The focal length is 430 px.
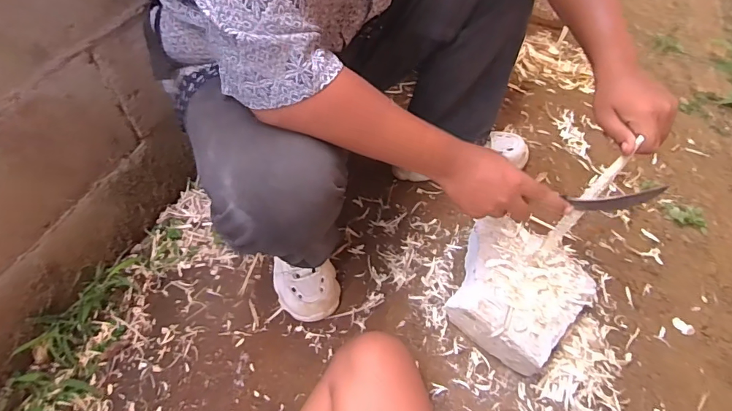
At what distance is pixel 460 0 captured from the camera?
634 mm

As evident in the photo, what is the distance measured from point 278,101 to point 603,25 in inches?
17.53

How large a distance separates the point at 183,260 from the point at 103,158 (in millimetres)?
252

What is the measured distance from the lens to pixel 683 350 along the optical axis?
2.567 ft

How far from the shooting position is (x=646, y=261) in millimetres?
869

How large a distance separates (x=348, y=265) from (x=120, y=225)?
1.489 feet

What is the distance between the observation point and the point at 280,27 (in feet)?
1.319

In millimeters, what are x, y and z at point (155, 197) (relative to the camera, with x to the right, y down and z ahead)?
(-448, -17, 917)

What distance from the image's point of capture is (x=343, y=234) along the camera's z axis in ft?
2.980

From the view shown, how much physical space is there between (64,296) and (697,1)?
7.425 ft

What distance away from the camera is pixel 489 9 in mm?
639

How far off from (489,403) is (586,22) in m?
0.552

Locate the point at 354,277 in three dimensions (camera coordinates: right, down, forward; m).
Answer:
(-0.022, 0.139, 0.834)

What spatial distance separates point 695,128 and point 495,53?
32.57 inches

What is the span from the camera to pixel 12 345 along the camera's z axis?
0.715 metres

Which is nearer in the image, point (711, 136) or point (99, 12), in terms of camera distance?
point (99, 12)

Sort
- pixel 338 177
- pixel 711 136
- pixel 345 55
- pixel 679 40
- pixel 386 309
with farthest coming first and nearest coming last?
pixel 679 40 > pixel 711 136 > pixel 386 309 > pixel 345 55 > pixel 338 177

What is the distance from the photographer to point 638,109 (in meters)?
0.516

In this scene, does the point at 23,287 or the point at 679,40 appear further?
the point at 679,40

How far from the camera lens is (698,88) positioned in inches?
51.17

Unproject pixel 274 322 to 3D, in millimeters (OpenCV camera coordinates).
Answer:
(-169, 216, 793)

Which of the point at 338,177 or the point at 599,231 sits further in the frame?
the point at 599,231

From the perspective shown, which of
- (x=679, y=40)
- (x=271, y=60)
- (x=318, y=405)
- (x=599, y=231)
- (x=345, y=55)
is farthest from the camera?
(x=679, y=40)
